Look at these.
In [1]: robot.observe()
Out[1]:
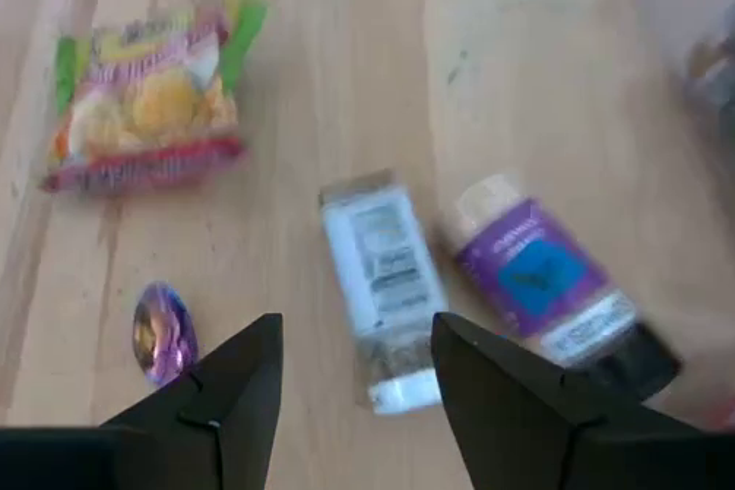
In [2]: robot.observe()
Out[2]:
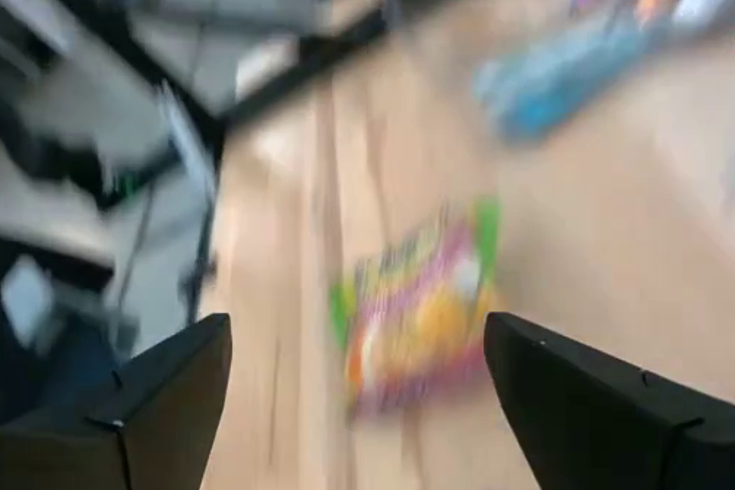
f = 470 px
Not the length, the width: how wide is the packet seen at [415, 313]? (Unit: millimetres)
100 mm wide.

